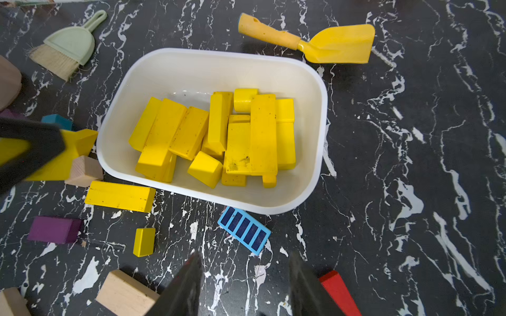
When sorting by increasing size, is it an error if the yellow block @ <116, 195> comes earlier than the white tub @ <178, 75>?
no
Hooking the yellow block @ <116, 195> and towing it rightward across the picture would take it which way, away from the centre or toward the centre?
toward the centre
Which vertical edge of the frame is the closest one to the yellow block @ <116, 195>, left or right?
left
